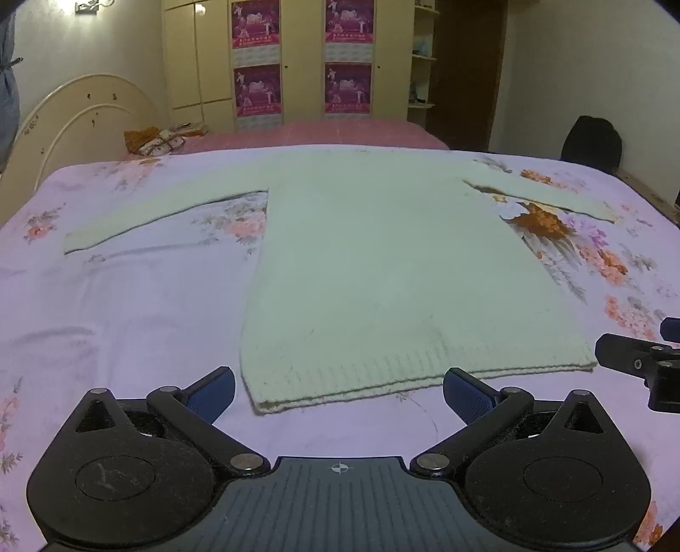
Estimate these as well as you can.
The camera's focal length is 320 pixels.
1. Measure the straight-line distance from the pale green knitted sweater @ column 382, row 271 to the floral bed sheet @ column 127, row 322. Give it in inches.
11.4in or so.
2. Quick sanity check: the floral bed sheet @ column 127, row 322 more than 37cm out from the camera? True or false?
false
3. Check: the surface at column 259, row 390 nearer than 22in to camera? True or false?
true
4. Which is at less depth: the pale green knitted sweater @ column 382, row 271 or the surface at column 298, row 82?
It's the pale green knitted sweater @ column 382, row 271.
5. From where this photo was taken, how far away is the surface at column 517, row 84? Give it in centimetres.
Close to 248.0cm.
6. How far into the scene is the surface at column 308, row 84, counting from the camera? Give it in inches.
Estimated at 89.7in.
